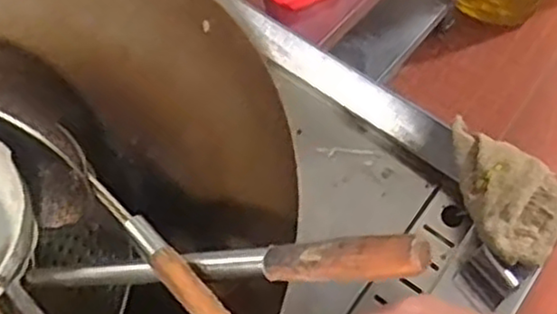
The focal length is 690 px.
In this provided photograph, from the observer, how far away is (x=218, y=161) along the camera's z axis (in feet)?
2.208

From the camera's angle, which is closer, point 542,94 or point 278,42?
point 278,42

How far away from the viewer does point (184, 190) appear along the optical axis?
28.12 inches

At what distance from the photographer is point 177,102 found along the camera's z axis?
70.4 centimetres

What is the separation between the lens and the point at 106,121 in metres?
0.769

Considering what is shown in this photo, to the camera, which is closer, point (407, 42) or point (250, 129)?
point (250, 129)

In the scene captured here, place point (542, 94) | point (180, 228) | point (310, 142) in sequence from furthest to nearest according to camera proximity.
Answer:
point (542, 94) → point (310, 142) → point (180, 228)

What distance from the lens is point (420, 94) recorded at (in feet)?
5.918

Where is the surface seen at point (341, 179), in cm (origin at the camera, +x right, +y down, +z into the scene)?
(7.3, 2.5, 79.7)

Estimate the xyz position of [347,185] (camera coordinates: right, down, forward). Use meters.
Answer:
(0.080, 0.032, 0.796)

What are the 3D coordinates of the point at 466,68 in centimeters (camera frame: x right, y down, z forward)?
(49.8, -23.4, 177.8)

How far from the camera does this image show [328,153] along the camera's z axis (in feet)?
2.596

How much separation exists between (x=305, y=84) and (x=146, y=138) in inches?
7.35

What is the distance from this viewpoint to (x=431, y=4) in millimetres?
1657

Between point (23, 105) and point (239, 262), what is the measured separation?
14.22 inches

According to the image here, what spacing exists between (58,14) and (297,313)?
0.387m

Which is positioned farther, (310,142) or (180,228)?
(310,142)

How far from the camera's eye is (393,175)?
30.46 inches

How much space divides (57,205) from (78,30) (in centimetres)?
17.6

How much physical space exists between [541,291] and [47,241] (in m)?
1.117

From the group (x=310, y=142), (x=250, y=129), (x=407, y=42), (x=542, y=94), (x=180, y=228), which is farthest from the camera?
(x=542, y=94)

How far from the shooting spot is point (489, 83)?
179.2cm

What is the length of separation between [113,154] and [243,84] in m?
0.197
